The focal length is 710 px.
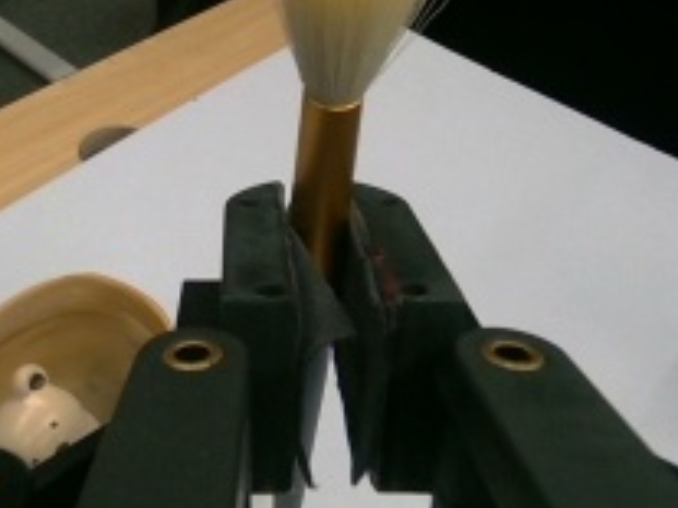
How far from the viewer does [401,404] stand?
83 mm

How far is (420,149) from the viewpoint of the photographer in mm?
459

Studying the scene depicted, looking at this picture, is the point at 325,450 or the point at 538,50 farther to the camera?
the point at 538,50

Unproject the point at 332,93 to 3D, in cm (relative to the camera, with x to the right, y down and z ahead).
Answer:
(-0.1, -2.0, 8.8)

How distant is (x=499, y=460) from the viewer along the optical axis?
0.211 ft

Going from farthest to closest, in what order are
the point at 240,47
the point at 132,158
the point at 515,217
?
the point at 240,47 → the point at 515,217 → the point at 132,158

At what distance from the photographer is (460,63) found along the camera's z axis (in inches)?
21.20

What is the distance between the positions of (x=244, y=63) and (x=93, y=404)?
32.3 cm

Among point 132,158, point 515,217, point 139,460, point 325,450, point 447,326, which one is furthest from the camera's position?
point 515,217

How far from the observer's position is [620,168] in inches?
18.93

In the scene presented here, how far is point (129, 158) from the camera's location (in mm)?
404

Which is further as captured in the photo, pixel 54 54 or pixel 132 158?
pixel 54 54

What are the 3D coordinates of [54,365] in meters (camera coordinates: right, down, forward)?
(-0.108, 0.043, 0.261)

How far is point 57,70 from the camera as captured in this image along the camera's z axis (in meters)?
1.50

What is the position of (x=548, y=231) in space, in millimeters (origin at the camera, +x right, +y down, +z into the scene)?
(118, -14, 428)

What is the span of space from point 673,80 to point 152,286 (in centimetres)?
66.4

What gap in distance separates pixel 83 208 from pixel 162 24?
1.24 m

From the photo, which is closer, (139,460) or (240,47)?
(139,460)

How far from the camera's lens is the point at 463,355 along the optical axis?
7.4 centimetres

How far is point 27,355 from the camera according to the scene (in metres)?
0.25

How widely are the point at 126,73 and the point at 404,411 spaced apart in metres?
0.47

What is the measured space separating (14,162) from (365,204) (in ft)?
1.23

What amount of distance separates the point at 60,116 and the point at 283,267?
0.42m
